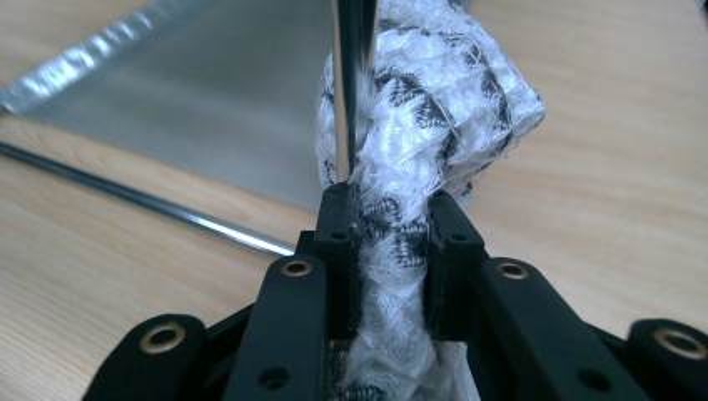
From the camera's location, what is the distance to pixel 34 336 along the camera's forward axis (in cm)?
14.8

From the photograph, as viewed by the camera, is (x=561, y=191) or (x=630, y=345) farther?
(x=561, y=191)

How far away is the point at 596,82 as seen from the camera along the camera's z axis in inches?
10.90

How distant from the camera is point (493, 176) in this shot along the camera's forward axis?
0.211 metres

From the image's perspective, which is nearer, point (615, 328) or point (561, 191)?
point (615, 328)

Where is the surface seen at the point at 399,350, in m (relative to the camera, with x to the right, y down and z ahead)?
(0.010, 0.033, 0.080)

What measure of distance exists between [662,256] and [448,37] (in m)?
0.164

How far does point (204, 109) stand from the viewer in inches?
9.53

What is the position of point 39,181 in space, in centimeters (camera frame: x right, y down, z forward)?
(-17.4, -1.0, 19.9)

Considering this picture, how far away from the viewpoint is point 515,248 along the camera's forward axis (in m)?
0.182

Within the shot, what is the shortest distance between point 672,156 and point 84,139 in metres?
0.367

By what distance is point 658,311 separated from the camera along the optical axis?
163mm

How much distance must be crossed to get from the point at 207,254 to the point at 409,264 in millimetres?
123

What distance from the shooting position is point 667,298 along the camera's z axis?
16.7 cm

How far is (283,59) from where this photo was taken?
28.4cm

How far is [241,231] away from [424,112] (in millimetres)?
122

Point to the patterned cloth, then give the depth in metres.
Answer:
(418,126), 0.094 metres

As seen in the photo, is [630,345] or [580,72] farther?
[580,72]
